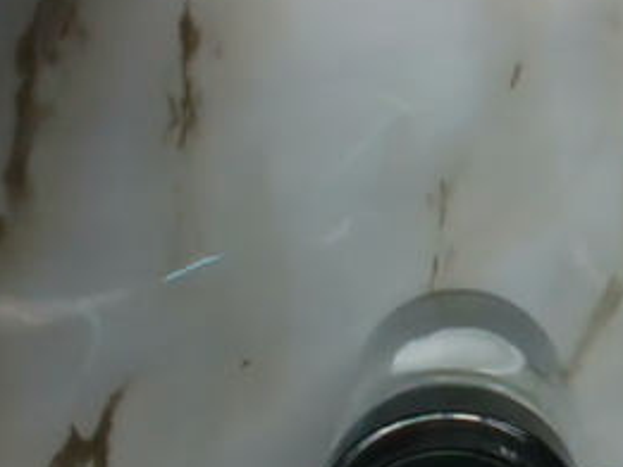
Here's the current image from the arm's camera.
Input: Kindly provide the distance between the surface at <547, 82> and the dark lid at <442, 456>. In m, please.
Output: around 0.136 m
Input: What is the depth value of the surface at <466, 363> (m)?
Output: around 0.274 m
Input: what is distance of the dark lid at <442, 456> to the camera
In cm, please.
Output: around 23.5 cm
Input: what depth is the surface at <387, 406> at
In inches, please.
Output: around 9.9 in
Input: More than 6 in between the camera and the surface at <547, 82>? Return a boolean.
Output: true
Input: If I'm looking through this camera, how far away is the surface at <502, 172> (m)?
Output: around 0.331 m
